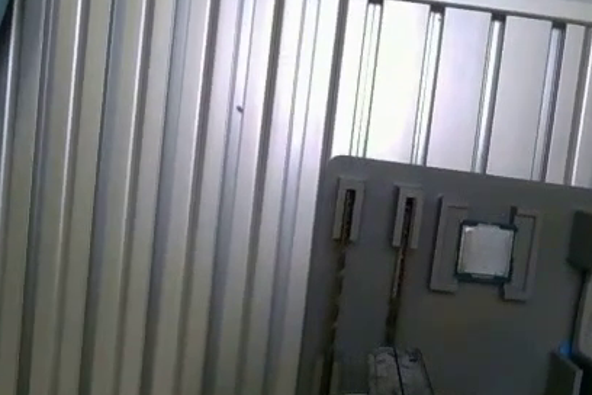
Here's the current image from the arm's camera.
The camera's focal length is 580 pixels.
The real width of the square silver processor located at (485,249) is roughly 3 centimeters.
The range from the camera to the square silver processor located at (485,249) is 35 centimeters.
